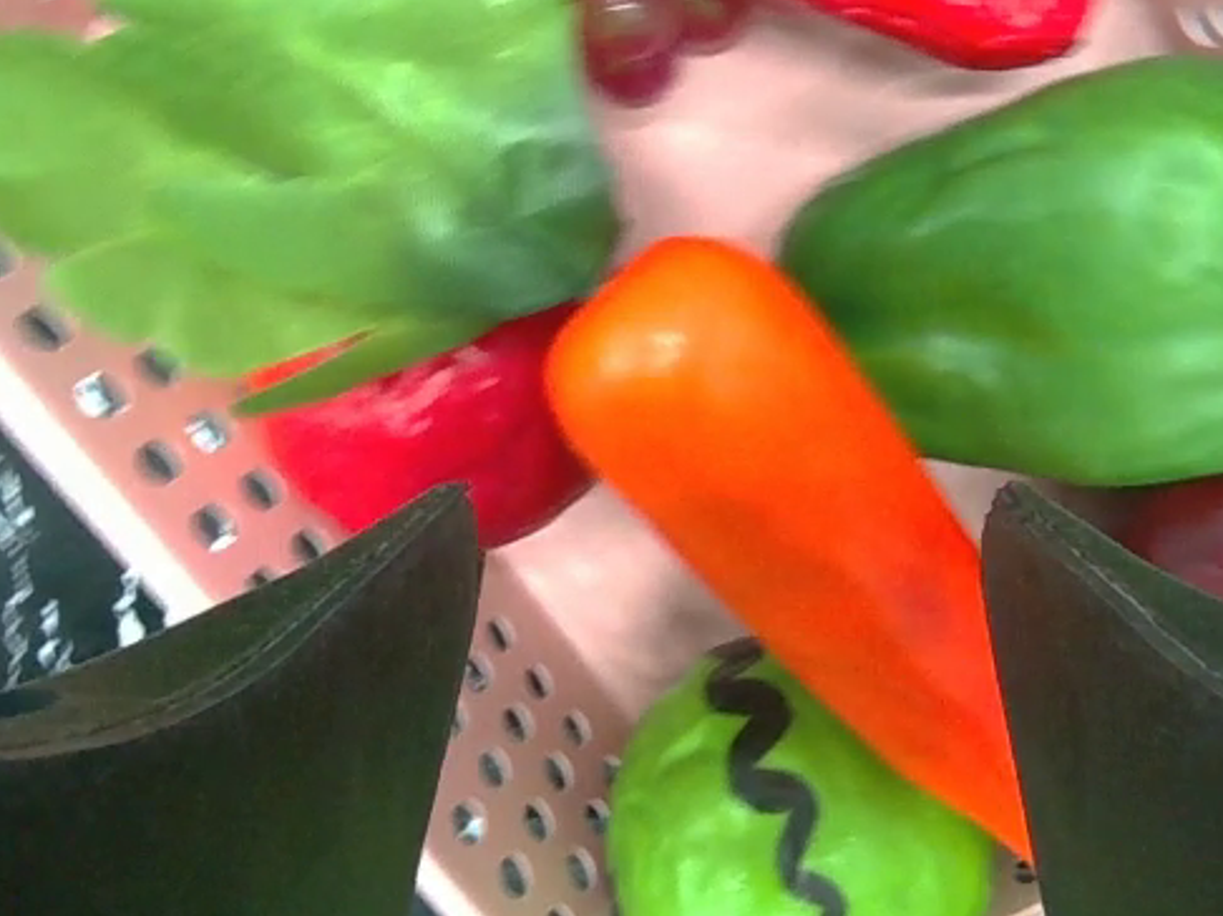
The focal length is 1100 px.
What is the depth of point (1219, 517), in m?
0.185
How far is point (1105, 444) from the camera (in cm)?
17.7
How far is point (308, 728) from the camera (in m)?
0.090
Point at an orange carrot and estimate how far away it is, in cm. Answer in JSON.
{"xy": [720, 413], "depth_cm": 16.6}
